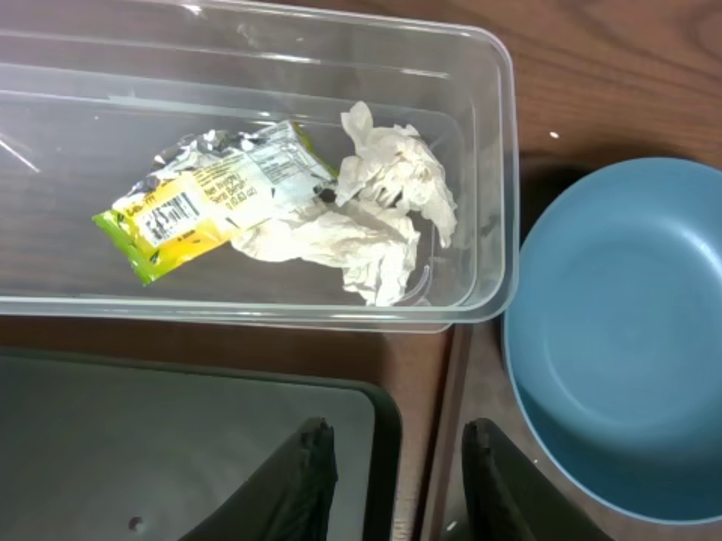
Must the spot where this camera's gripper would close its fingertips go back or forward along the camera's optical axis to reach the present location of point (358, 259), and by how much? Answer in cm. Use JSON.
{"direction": "forward", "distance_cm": 17.6}

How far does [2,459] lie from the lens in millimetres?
274

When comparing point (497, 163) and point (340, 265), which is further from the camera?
point (340, 265)

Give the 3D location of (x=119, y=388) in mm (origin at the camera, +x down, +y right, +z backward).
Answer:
(66, -135, -283)

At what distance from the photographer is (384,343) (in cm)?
29.7

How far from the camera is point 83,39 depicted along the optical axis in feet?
0.999

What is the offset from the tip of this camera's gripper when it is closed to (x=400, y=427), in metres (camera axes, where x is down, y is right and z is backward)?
(0.060, 0.018, -0.194)

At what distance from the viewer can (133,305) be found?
0.830ft

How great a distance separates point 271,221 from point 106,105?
0.133 meters

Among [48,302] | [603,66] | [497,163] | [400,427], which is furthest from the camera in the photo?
[603,66]

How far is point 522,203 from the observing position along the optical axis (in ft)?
1.025

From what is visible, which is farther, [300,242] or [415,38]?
[300,242]

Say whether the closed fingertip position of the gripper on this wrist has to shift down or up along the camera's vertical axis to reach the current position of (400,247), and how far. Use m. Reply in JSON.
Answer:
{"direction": "up", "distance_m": 0.047}

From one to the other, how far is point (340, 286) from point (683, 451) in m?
0.236

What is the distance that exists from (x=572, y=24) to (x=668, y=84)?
0.269 feet

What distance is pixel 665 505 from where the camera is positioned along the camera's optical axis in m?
0.256

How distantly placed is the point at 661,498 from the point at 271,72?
332 mm

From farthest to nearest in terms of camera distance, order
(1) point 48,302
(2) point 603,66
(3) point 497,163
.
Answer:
(2) point 603,66, (1) point 48,302, (3) point 497,163

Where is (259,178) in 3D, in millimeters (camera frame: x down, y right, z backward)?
(-49, -53, -265)

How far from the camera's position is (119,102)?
0.305m

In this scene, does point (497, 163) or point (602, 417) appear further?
point (602, 417)

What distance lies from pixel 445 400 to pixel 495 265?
121 mm

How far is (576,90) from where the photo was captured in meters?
0.329

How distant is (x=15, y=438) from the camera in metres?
0.276

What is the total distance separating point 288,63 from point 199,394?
19.6 centimetres

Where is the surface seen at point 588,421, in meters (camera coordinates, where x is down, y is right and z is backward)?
(0.095, 0.143, -0.295)

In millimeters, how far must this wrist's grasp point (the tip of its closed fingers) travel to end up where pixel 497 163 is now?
152
